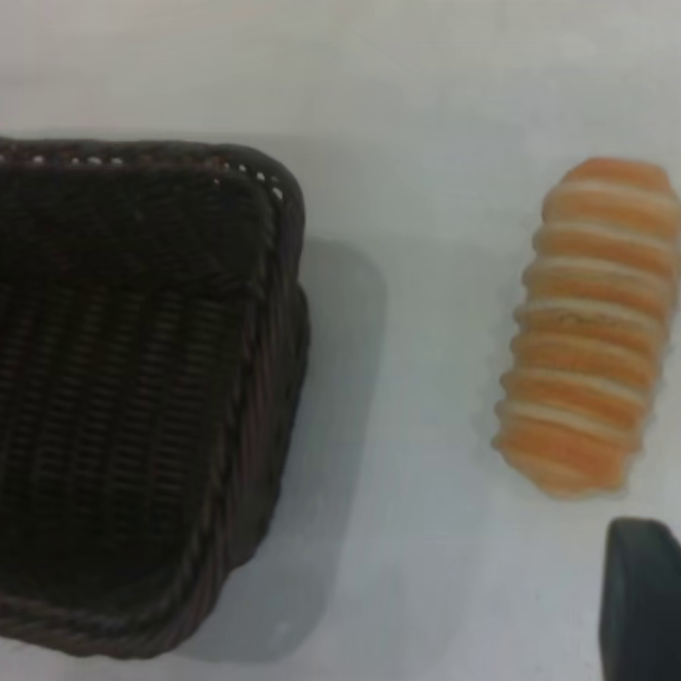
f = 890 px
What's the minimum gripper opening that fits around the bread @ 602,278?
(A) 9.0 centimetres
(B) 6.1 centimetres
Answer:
B
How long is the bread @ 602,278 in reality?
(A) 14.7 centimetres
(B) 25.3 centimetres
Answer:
A
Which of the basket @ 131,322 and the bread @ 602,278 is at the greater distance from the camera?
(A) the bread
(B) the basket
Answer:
B
